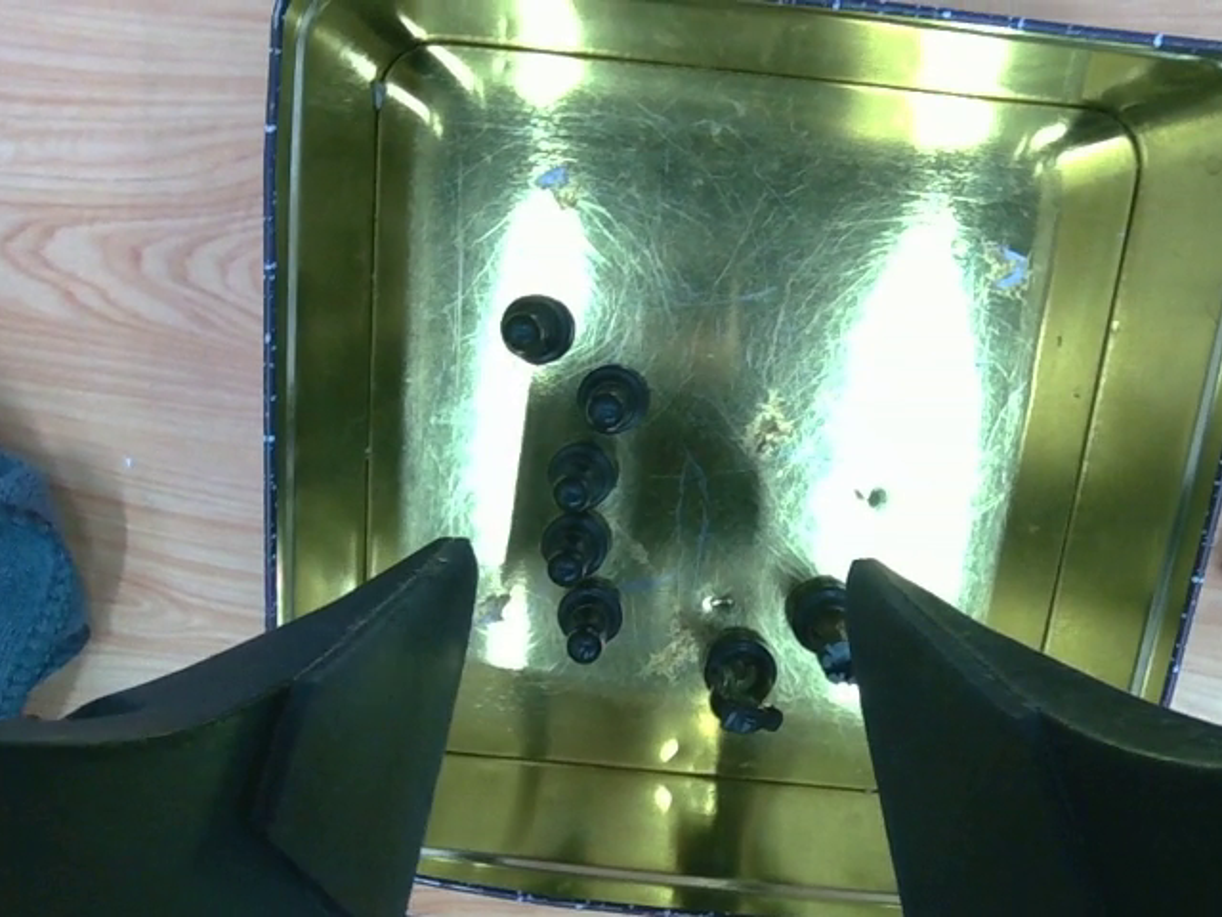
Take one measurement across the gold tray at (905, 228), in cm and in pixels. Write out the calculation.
Actual span ≈ 17.0 cm
Edges: (269, 433), (1219, 481)
Span in the image = √((1219 − 269)² + (481 − 433)²) = 951 px
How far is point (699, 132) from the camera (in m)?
0.179
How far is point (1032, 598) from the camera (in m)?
0.200
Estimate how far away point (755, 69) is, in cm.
17.4
